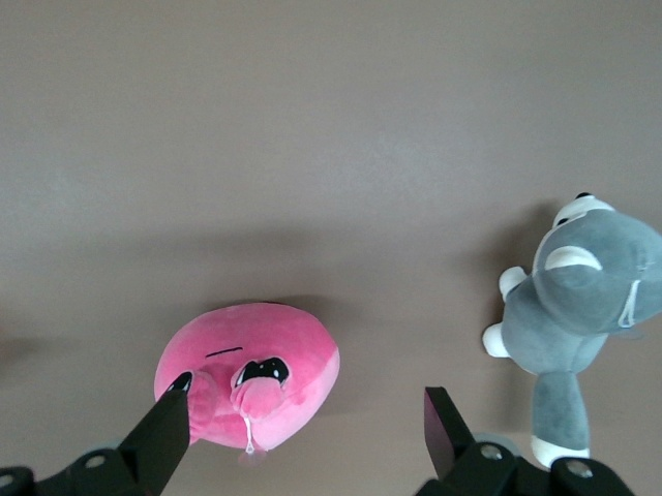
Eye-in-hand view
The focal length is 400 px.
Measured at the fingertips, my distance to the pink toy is 18 centimetres.
